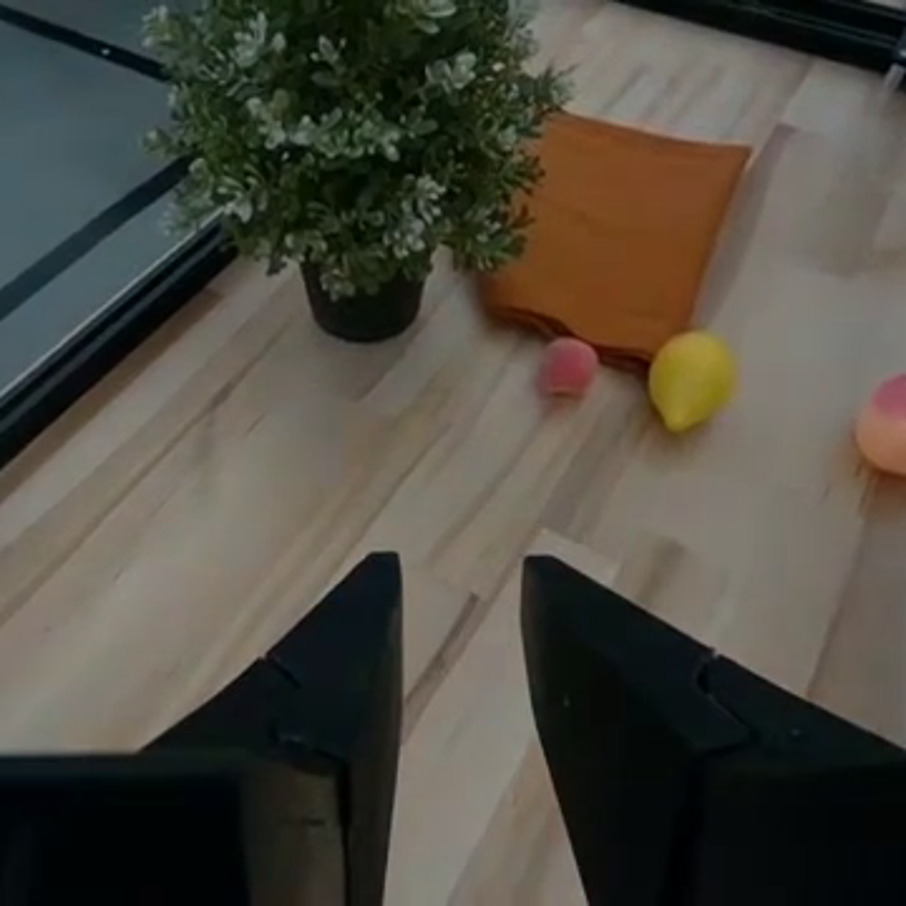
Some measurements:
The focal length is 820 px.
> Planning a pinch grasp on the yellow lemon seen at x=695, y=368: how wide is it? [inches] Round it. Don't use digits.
Two inches
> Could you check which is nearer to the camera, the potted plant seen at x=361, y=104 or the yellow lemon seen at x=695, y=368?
The potted plant
